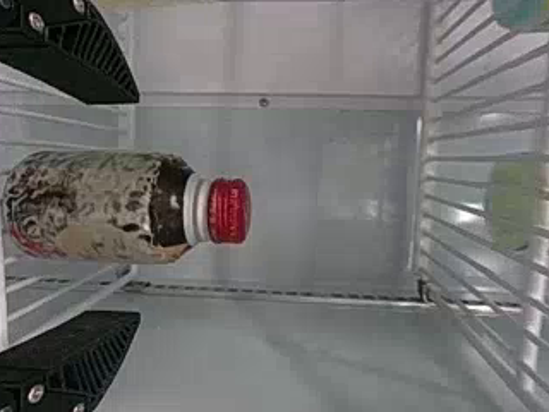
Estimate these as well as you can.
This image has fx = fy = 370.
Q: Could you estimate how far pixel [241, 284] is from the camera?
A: 36.8 centimeters.
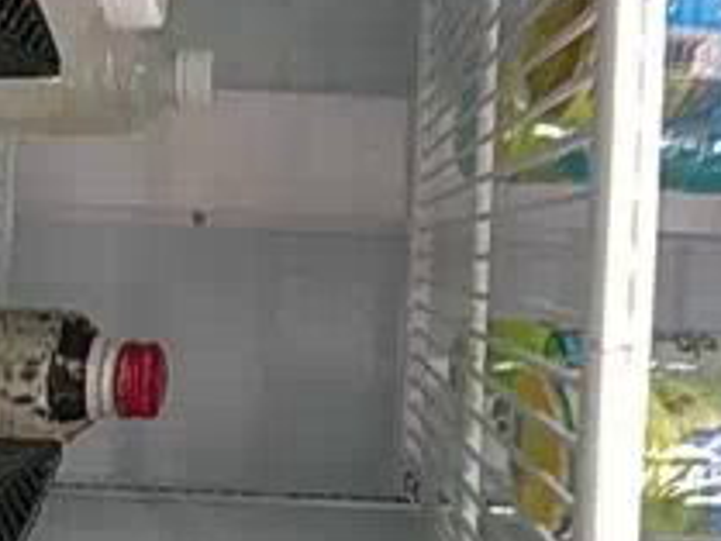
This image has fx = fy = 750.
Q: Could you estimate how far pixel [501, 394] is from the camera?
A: 28.5 centimeters.
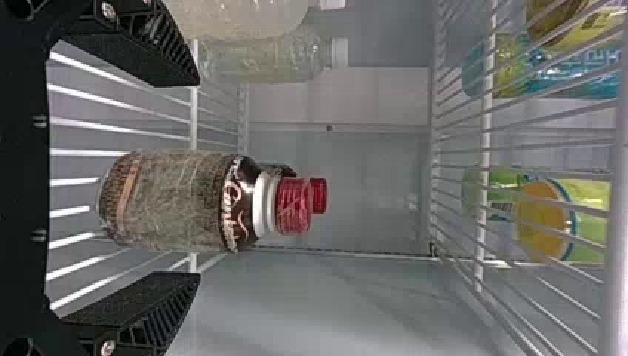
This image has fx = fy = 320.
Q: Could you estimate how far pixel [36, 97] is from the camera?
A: 7.7 centimeters.
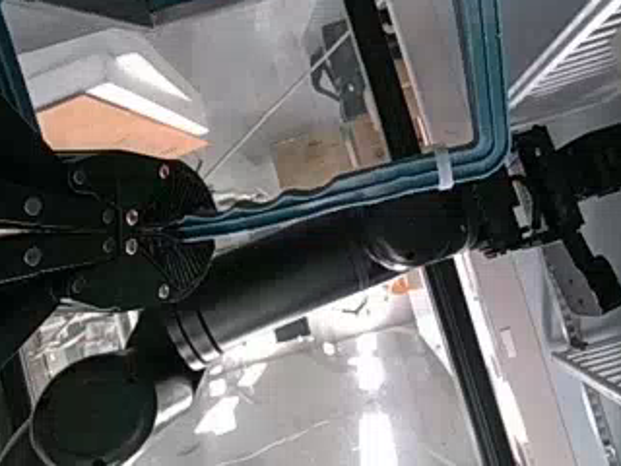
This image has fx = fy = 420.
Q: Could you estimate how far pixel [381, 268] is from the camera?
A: 33.0 centimeters.
